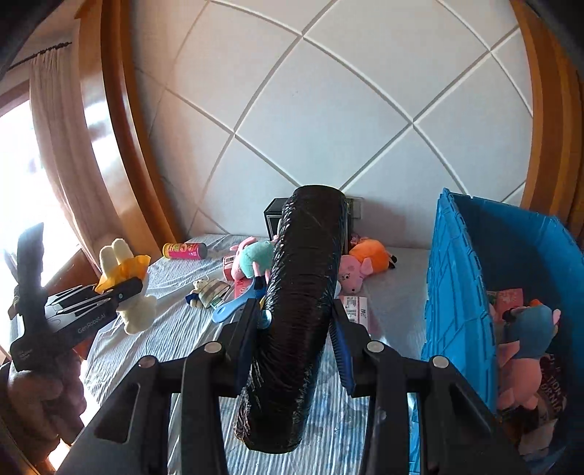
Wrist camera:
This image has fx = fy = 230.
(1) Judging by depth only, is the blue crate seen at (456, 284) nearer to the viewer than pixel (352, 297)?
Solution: yes
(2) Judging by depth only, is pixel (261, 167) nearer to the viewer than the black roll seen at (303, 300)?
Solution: no
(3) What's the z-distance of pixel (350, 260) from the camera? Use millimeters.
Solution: 641 mm
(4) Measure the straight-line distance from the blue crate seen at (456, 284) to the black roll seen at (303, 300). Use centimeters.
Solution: 28 cm
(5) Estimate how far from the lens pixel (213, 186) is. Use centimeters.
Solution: 89 cm
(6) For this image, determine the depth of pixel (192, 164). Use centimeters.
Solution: 85 cm
